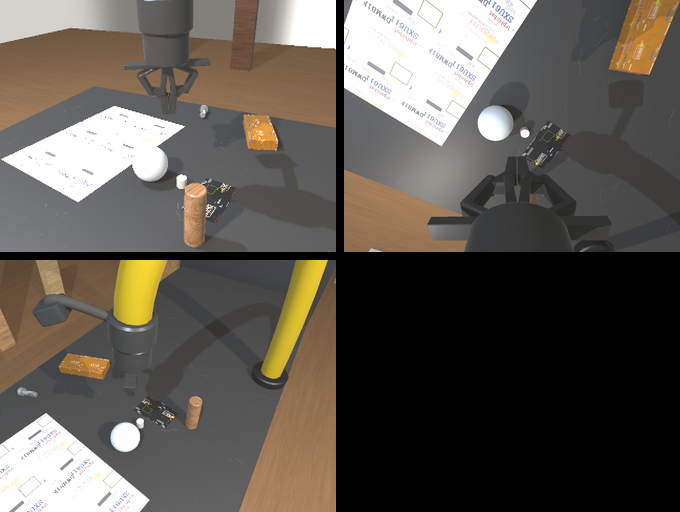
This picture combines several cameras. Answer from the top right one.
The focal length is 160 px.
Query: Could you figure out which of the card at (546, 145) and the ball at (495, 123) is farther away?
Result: The card is the more distant one.
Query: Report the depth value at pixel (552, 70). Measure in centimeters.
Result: Maybe 25.3 cm.
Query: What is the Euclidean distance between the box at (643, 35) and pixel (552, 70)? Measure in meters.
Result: Roughly 0.127 m in a straight line.
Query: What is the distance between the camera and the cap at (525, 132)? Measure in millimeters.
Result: I'd estimate 270 mm.
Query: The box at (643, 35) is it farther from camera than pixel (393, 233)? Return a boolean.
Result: false
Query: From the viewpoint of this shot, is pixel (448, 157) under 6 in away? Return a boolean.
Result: false
